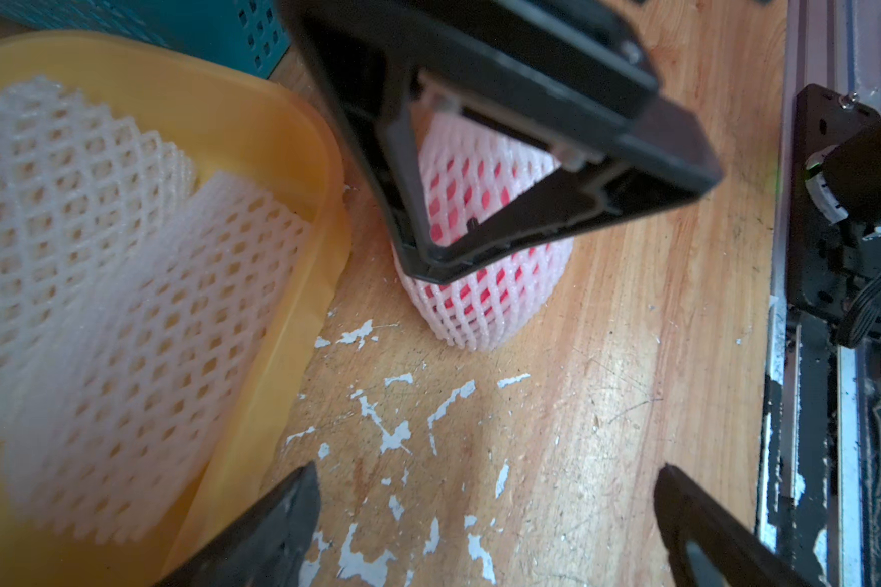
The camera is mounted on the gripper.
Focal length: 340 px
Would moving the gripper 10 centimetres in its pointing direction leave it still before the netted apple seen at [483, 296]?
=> No.
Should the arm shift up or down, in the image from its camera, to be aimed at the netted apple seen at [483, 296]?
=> Up.
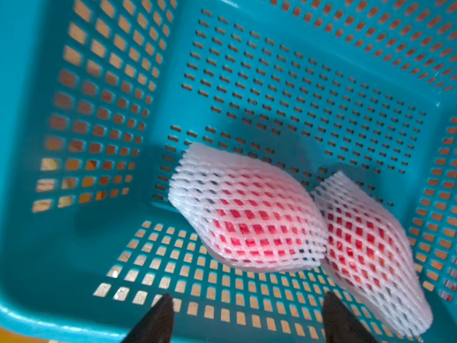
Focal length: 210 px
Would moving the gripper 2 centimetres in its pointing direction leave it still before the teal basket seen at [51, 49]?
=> Yes.
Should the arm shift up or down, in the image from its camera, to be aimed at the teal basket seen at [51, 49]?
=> Up.
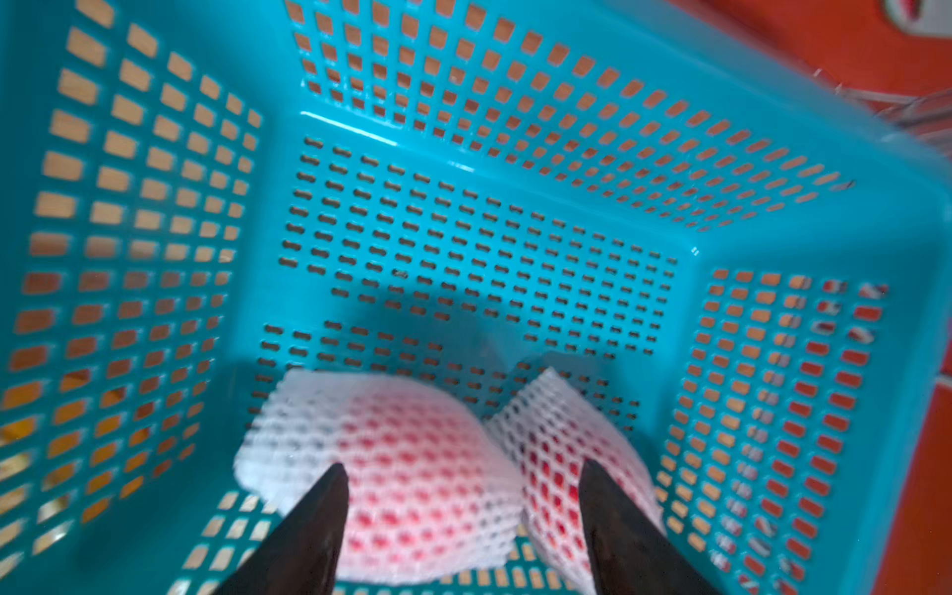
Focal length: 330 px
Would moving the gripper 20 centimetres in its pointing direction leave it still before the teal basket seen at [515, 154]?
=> No.
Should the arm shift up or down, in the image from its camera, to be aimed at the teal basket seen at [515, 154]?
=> Up.
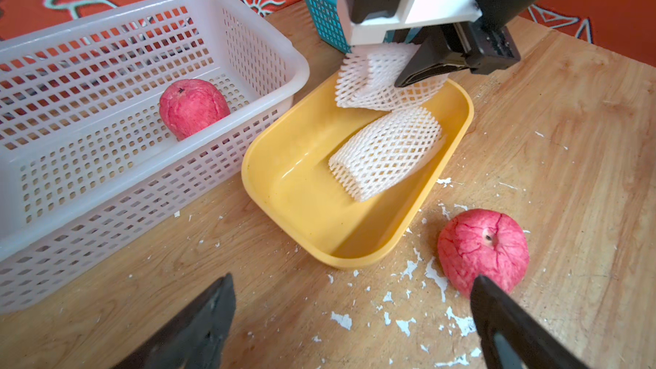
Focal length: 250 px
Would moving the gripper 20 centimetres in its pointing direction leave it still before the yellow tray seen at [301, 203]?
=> No.
